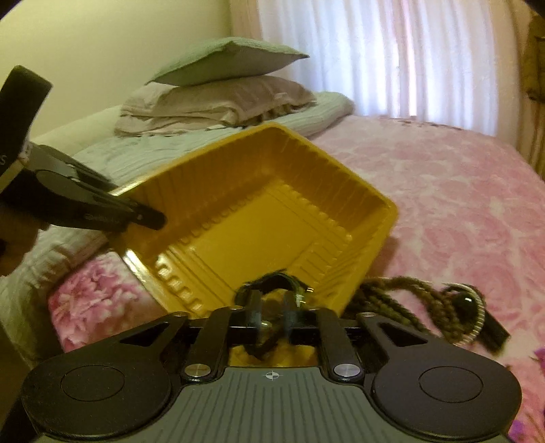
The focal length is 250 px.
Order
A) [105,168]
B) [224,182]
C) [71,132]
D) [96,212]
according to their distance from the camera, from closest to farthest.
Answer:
[96,212] < [224,182] < [105,168] < [71,132]

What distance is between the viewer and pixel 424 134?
83.0 cm

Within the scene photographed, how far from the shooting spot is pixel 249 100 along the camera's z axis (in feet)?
2.103

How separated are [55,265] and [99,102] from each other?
1.561 metres

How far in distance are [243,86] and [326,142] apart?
31.7 centimetres

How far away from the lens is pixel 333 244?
1.020 feet

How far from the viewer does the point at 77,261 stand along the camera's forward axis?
313mm

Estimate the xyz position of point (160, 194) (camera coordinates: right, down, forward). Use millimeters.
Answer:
(-114, -42, 241)

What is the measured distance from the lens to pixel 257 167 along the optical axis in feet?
1.141

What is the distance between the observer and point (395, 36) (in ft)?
3.910

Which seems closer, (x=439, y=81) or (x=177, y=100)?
(x=177, y=100)

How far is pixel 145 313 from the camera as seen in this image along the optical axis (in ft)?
0.798

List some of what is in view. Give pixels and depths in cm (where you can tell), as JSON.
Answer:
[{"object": "small pearl earring", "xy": [265, 324]}, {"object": "tray", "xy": [238, 235], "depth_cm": 28.5}, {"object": "rose-patterned cover", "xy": [460, 211], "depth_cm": 35.6}, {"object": "bead strands", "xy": [439, 308]}, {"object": "watch", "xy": [275, 283], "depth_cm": 19.8}]

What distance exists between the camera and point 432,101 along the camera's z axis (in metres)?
1.312

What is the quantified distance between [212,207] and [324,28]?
6.488 ft

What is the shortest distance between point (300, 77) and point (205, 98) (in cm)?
150.7

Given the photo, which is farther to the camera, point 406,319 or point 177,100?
point 177,100

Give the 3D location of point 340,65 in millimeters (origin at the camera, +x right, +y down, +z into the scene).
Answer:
(516, -1286, 1568)
